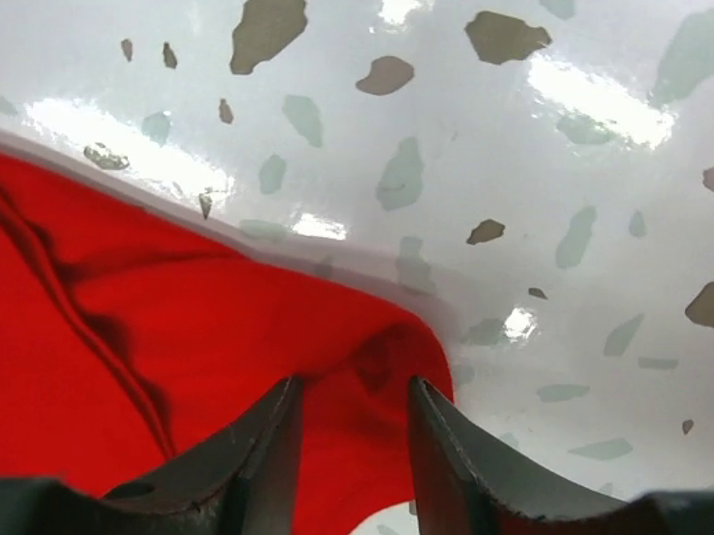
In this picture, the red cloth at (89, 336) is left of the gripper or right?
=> Left, as far as I can tell.
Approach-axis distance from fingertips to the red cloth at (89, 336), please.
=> That'd be 2.2 cm.
